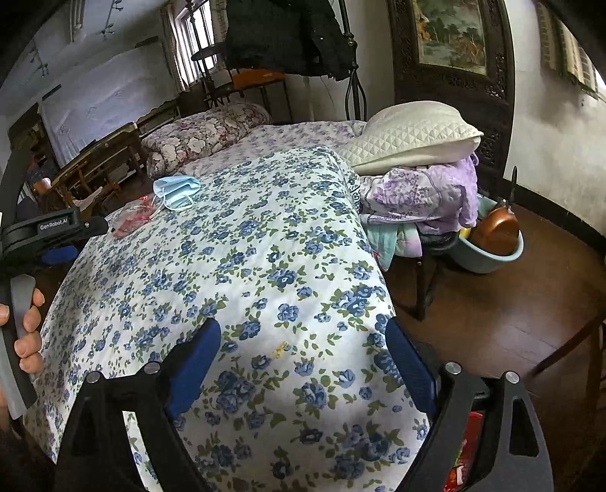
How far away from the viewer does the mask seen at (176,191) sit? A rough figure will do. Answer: Depth: 29 centimeters.
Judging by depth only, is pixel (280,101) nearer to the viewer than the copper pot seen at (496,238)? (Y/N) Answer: N
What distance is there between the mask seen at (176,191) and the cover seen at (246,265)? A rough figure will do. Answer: The distance is about 20 centimeters.
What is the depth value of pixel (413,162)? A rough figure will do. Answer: 41 centimeters from the camera.
